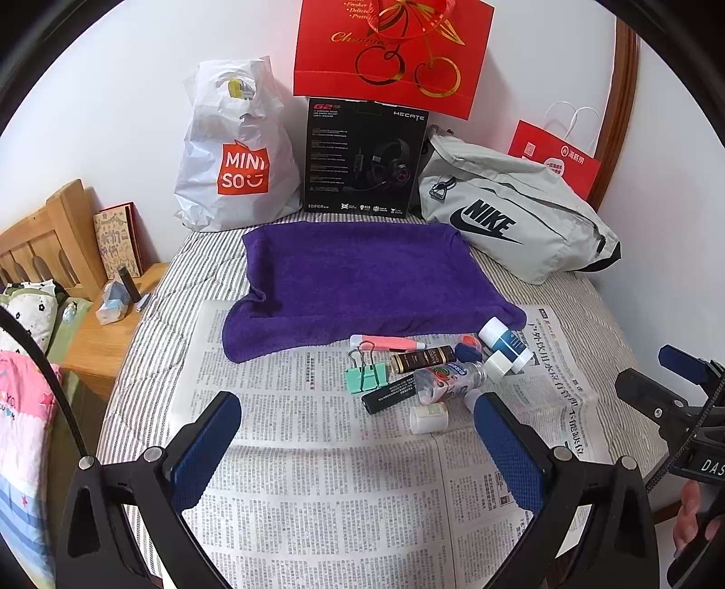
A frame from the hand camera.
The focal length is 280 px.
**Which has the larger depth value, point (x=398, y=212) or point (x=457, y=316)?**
point (x=398, y=212)

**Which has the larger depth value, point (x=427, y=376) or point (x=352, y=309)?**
point (x=352, y=309)

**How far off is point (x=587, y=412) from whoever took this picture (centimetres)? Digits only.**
27.4

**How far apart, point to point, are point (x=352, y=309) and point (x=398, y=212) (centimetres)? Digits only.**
28.7

